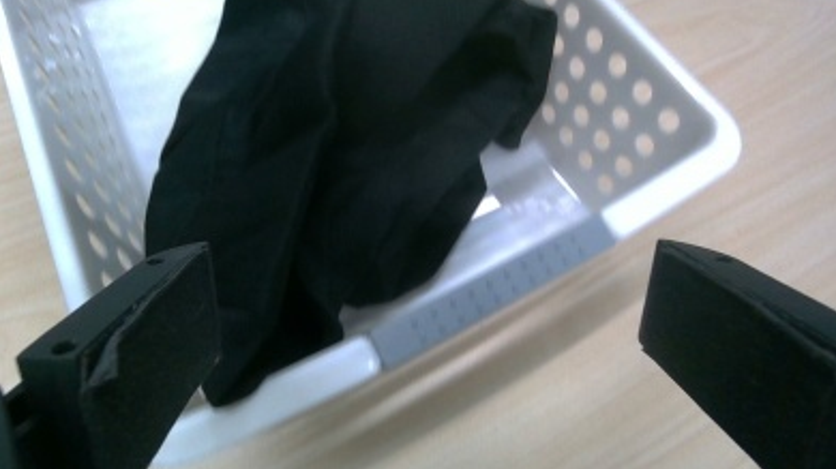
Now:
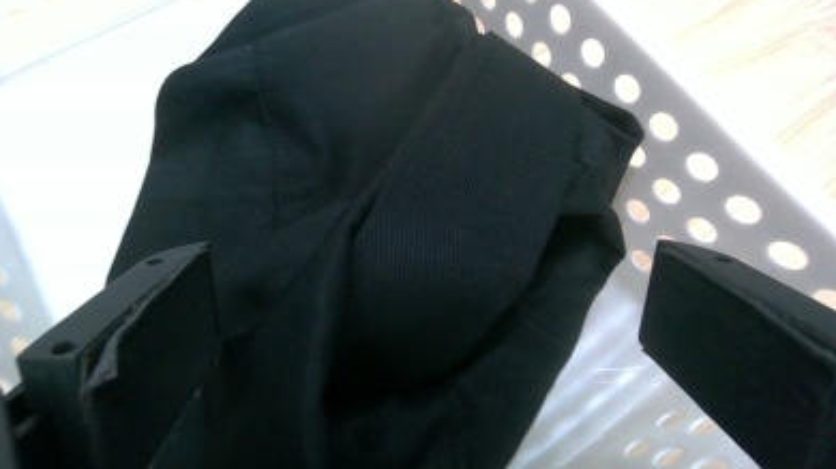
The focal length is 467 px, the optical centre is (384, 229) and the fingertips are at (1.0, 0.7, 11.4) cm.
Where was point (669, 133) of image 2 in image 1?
[574, 18]
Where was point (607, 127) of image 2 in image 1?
[531, 13]
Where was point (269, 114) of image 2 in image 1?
[306, 2]
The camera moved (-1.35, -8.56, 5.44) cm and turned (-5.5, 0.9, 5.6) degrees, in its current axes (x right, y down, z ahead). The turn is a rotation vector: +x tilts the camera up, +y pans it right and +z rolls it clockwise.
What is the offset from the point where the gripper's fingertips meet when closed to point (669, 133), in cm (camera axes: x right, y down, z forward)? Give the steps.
Same point in image 1: (574, 18)
Lens distortion: small
Corrected for the turn = (574, 18) rotated by (5.5, -0.9, -5.6) degrees = (550, -55)
Parallax in y = -55 − 133 = -188 px
Pixels from centre = -55 − 229 = -284 px
Depth = (focal length × move down − pixels from centre × move ahead) / parallax = (467 × (-8.56) − (-284) × 5.44) / (-188) = (-3997.52 − (-1544.96)) / (-188) = -2452.56 / (-188) = 13.0 cm
Right of the camera = (x − centre x) × depth / focal length = (669 − 384) × 13.0 / 467 = 7.9 cm
Down from the camera = (y − centre y) × depth / focal length = (133 − 229) × 13.0 / 467 = -2.7 cm
From the fingertips = (right, down, depth) − fingertips = (7.9, -2.7, 13.0) − (1.0, 0.7, 11.4) = (6.9, -3.4, 1.6) cm
Between the fingers? no
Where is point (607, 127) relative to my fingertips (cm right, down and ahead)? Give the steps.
Same point in image 1: (531, 13)
Lens distortion: small
Corrected for the turn = (531, 13) rotated by (5.5, -0.9, -5.6) degrees = (505, -57)
Parallax in y = -57 − 127 = -184 px
Pixels from centre = -57 − 229 = -286 px
Depth = (focal length × move down − pixels from centre × move ahead) / parallax = (467 × (-8.56) − (-286) × 5.44) / (-184) = (-3997.52 − (-1555.84)) / (-184) = -2441.68 / (-184) = 13.3 cm
Right of the camera = (x − centre x) × depth / focal length = (607 − 384) × 13.3 / 467 = 6.4 cm
Down from the camera = (y − centre y) × depth / focal length = (127 − 229) × 13.3 / 467 = -2.9 cm
From the fingertips = (right, down, depth) − fingertips = (6.4, -2.9, 13.3) − (1.0, 0.7, 11.4) = (5.4, -3.6, 1.9) cm
Between the fingers? no
